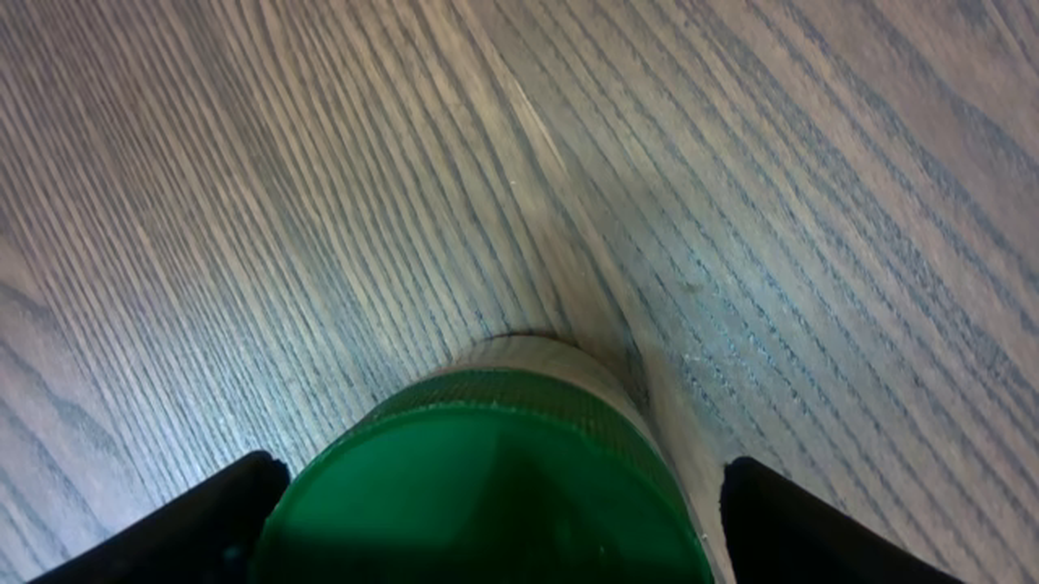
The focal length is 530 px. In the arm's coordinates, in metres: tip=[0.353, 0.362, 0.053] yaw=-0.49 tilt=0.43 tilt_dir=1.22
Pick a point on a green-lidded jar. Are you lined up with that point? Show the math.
Green-lidded jar: at (495, 480)
Where the gripper would land: (513, 483)
Gap right in the image ≈ -0.001 m
Gap up in the image ≈ 0.010 m
Image right, in the arm's axes = (cos(yaw), sin(yaw)) = (cos(-0.49), sin(-0.49)) = (0.882, -0.471)
Image up, in the arm's axes = (-sin(yaw), cos(yaw)) = (0.471, 0.882)
Move = gap right · image right + gap up · image up = -0.001 · (0.882, -0.471) + 0.010 · (0.471, 0.882) = (0.004, 0.009) m
New position = tip + move = (0.353, 0.362) + (0.004, 0.009) = (0.357, 0.371) m
Length of the move = √(0.004² + 0.009²) = 0.010 m
Lined up (within 0.02 m)? 0.010 < 0.02, so yes
